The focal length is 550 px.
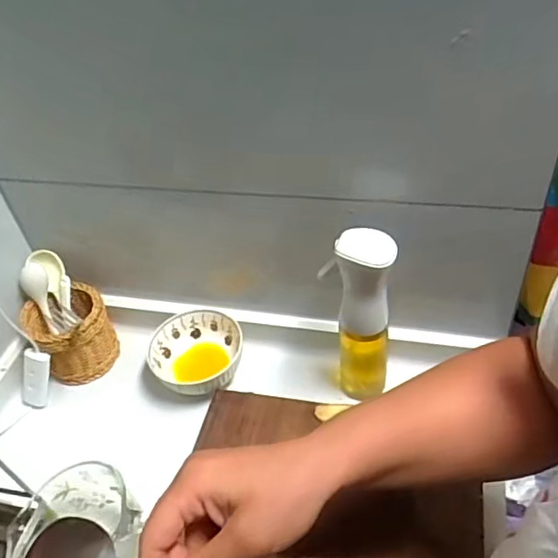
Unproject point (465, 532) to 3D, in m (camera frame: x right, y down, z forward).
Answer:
(0.170, 0.232, 0.501)

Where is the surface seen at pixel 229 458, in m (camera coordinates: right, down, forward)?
(-0.027, 0.096, 0.292)

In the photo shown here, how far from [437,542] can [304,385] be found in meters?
0.255

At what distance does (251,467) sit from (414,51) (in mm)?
325

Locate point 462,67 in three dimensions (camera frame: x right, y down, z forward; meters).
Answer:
(0.152, -0.175, 0.452)

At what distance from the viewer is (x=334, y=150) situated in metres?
0.541

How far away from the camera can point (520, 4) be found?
0.409 meters

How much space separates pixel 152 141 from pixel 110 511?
1.233 ft

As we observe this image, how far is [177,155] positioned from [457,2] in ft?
0.932

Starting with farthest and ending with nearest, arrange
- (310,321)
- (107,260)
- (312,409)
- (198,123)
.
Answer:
(107,260) → (310,321) → (312,409) → (198,123)

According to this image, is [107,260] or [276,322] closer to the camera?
[276,322]

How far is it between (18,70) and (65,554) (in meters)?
0.417

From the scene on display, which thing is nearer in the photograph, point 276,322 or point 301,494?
point 301,494

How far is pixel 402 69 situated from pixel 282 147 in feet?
0.473

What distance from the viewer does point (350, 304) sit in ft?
1.744

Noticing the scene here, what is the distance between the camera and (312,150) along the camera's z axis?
54.7 centimetres

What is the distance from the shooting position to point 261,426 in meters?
0.608

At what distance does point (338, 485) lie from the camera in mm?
295

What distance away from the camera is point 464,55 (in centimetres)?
43.9

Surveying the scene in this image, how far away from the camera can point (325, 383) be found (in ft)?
2.251

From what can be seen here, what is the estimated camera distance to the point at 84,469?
1.735 feet

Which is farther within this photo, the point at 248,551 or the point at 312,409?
the point at 312,409

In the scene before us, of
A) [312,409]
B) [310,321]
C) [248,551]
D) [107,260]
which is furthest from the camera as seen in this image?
[107,260]
